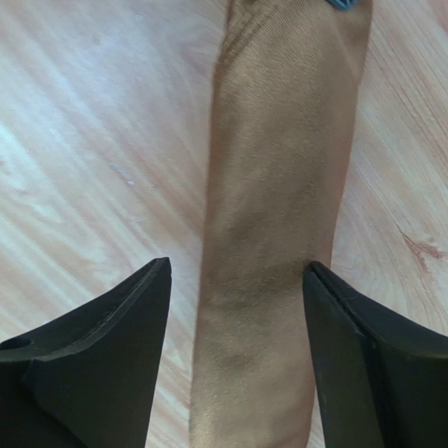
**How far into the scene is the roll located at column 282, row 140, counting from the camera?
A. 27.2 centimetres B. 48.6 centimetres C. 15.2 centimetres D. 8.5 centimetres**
C

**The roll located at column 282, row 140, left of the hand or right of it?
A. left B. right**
B

